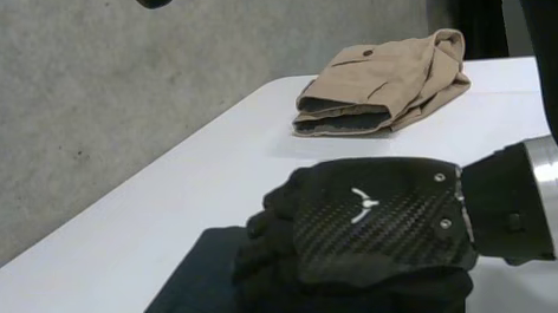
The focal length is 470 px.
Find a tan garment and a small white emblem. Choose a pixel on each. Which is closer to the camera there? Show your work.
Tan garment: at (387, 87), depth ≈ 61.2 cm
Small white emblem: at (365, 201), depth ≈ 25.3 cm
Compare the depths: 25.3 < 61.2
Closer: small white emblem
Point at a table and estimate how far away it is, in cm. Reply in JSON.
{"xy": [98, 271], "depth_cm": 52.0}
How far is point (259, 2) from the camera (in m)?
1.009
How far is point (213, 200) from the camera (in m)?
0.593
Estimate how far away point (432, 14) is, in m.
1.778
